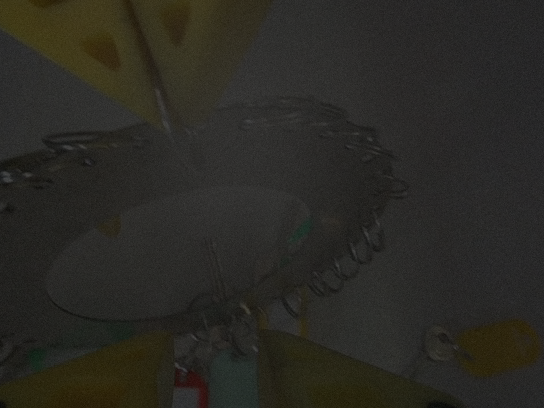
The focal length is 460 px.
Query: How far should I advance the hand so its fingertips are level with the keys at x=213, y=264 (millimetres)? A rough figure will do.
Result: 110
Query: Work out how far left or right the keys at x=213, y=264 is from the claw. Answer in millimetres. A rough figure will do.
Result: left 1
